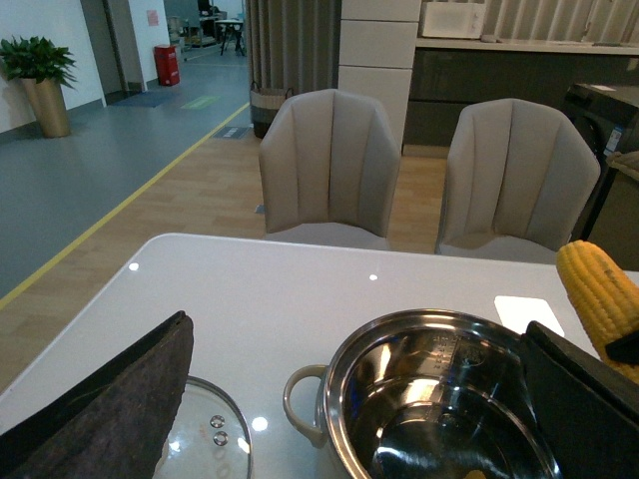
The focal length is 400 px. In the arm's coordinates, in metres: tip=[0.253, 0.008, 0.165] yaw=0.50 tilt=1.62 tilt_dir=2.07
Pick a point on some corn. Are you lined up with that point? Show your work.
Corn: at (597, 311)
Spot straight below the gripper: below the image
Offset right in the image ≈ 0.177 m
Offset up in the image ≈ 0.129 m
Image right, in the arm's axes = (cos(yaw), sin(yaw)) = (cos(0.50), sin(0.50)) = (0.878, 0.479)
Image up, in the arm's axes = (-sin(yaw), cos(yaw)) = (-0.479, 0.878)
Move = offset right · image right + offset up · image up = 0.177 · (0.878, 0.479) + 0.129 · (-0.479, 0.878) = (0.094, 0.198) m
Target = tip + move = (0.253, 0.008) + (0.094, 0.198) = (0.347, 0.206) m
Distance to move = √(0.094² + 0.198²) = 0.219 m
Lined up (within 0.02 m)? 0.219 ≥ 0.02, so no
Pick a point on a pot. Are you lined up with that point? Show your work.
Pot: at (422, 393)
Spot straight below the gripper: below the image
Offset right in the image ≈ 0.108 m
Offset up in the image ≈ 0.225 m
Image right, in the arm's axes = (cos(yaw), sin(yaw)) = (cos(0.50), sin(0.50)) = (0.878, 0.479)
Image up, in the arm's axes = (-sin(yaw), cos(yaw)) = (-0.479, 0.878)
Move = offset right · image right + offset up · image up = 0.108 · (0.878, 0.479) + 0.225 · (-0.479, 0.878) = (-0.013, 0.249) m
Target = tip + move = (0.253, 0.008) + (-0.013, 0.249) = (0.240, 0.257) m
Distance to move = √((-0.013)² + 0.249²) = 0.249 m
Lined up (within 0.02 m)? 0.249 ≥ 0.02, so no
